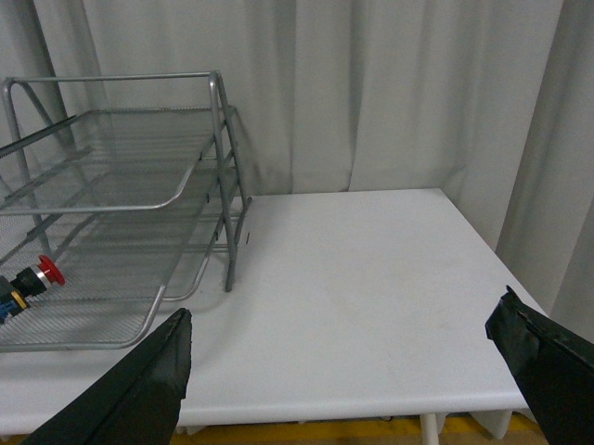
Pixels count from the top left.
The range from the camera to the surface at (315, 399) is 0.366 meters.
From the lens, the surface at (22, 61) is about 0.583 meters away.
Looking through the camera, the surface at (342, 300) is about 0.488 meters away.
